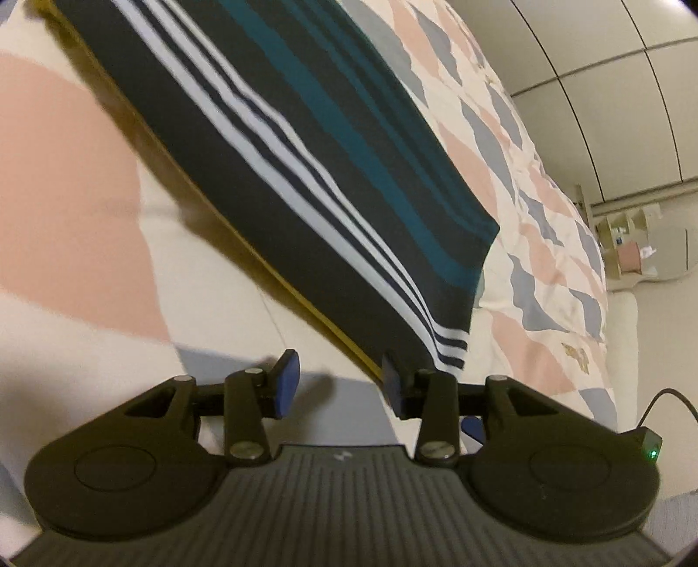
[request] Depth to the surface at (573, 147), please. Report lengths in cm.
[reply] 144.9
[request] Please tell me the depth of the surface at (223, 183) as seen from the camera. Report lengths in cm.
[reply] 15.3
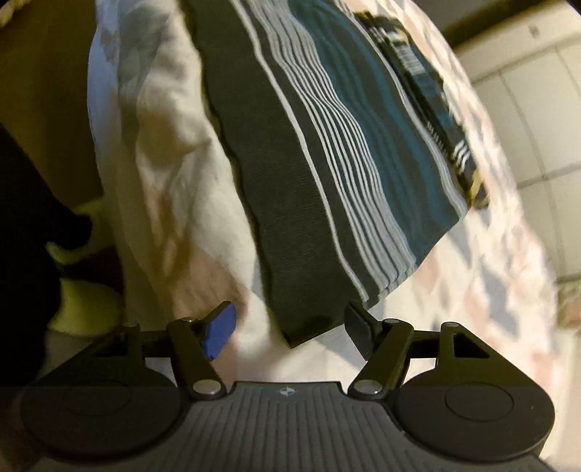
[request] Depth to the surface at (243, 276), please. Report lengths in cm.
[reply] 16.2
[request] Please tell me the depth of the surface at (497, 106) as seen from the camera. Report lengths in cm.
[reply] 143.1
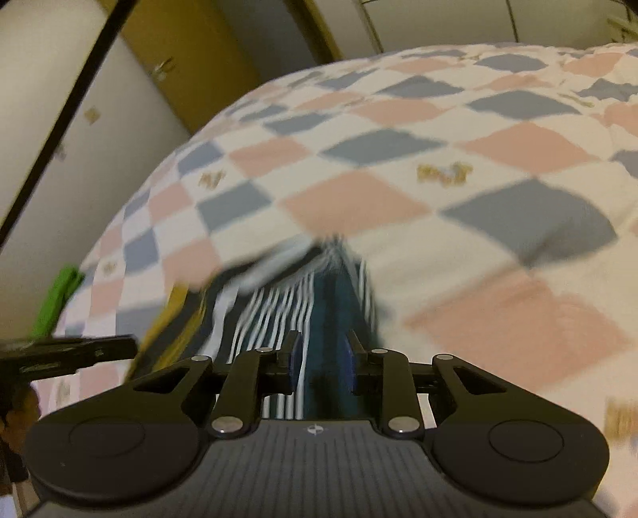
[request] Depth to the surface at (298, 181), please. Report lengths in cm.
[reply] 46.1
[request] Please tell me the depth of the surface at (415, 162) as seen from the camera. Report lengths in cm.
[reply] 37.4
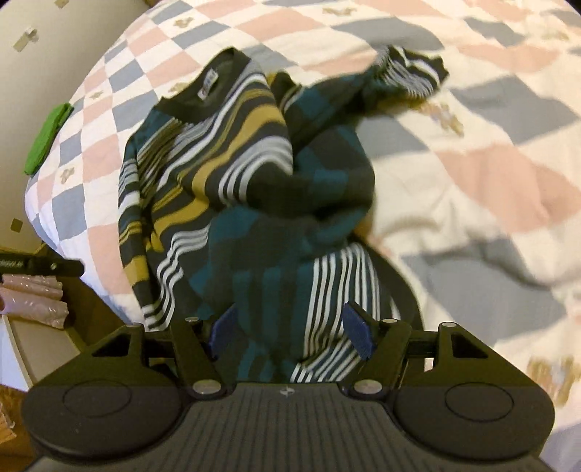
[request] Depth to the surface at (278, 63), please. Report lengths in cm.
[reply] 40.0
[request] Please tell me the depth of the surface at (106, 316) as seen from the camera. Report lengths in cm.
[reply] 107.5
